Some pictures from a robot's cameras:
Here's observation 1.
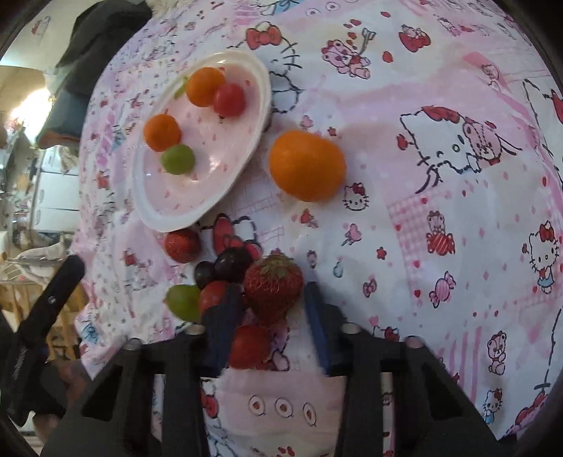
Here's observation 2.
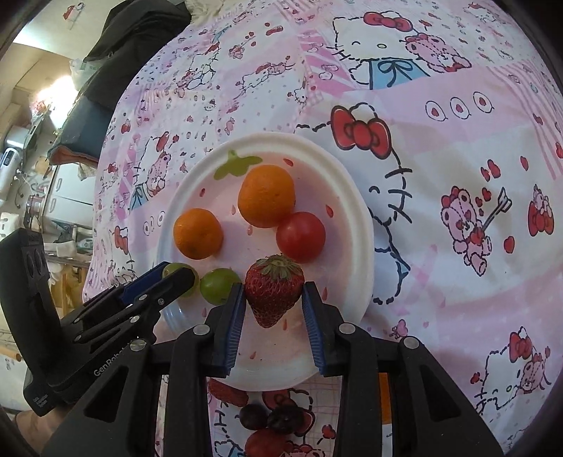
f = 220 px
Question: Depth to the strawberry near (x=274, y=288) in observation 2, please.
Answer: 10.7 cm

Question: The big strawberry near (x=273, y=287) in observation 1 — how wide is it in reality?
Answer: 3.6 cm

